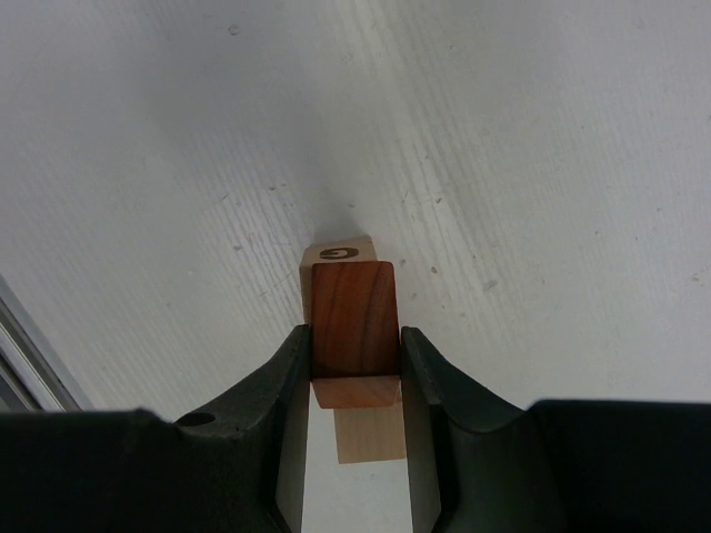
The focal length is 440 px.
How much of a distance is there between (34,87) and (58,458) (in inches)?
8.00

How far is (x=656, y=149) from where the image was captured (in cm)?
19.6

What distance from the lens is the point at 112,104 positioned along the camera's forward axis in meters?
0.179

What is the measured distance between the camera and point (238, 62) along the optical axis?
0.178m

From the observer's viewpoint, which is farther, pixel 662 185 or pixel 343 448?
pixel 662 185

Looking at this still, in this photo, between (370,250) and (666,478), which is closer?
(666,478)

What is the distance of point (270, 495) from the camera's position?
0.064 meters

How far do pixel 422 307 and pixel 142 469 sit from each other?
18.4 centimetres

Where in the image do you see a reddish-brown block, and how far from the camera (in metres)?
[354,317], 0.142 metres

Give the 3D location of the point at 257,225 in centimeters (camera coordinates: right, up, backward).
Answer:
(-4.8, 2.1, -19.7)

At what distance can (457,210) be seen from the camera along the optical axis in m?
0.200

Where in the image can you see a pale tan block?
(342, 253)

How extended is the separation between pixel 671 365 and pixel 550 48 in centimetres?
17.3

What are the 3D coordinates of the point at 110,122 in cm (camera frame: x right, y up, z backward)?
(-10.7, 6.3, -18.1)

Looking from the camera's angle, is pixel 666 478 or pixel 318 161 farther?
pixel 318 161

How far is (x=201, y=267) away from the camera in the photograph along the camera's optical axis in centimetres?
20.1

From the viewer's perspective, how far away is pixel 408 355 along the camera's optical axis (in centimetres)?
11.1

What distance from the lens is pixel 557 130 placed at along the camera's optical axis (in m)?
0.191
